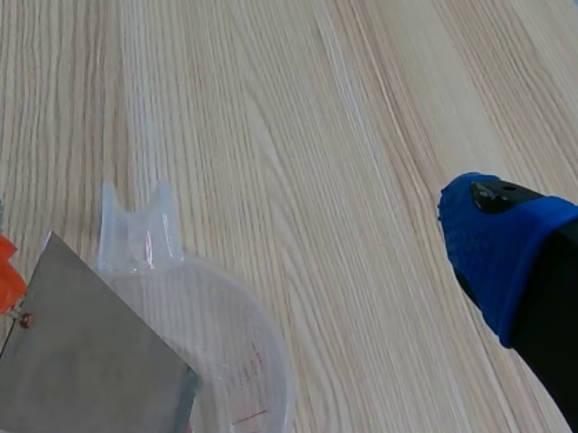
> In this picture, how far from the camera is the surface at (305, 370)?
~0.274m
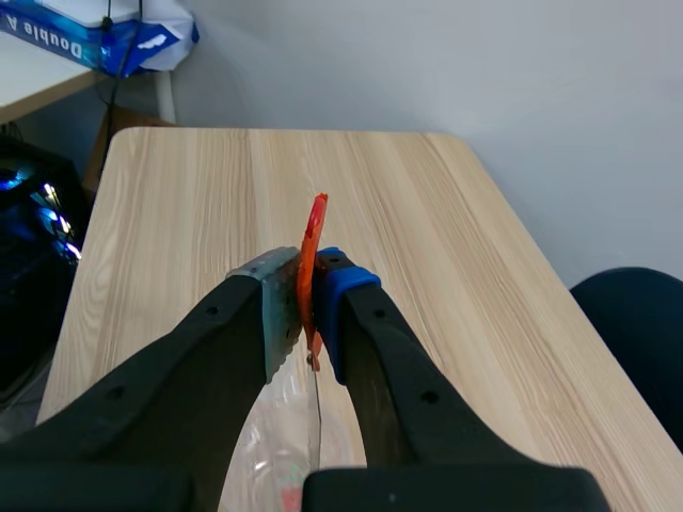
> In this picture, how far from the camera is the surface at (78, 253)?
~1.142m
